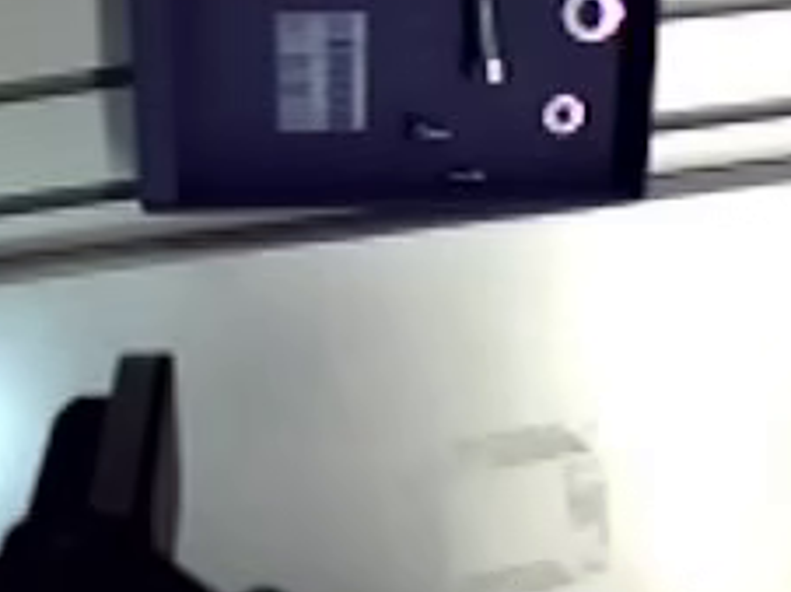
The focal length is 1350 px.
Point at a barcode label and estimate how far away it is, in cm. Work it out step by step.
Pixel: (323, 40)
Opposite edges: (320, 15), (320, 131)
Span in pixels = 131 - 15 = 116 px
Real span ≈ 4.8 cm
Distance from the camera = focal length × real span / span in pixels = 1350 × 4.8 / 116 = 55.9 cm
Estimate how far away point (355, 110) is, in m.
0.554
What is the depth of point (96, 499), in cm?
13.3
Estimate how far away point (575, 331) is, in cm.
59.2
